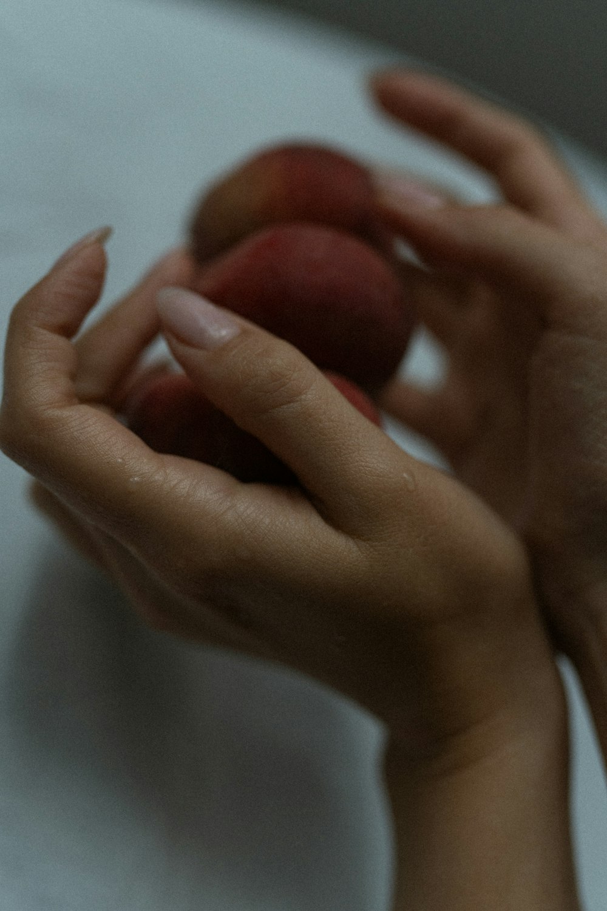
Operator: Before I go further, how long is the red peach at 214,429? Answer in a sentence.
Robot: The physical length of the red peach at 214,429 comes to roughly 6.2 cm.
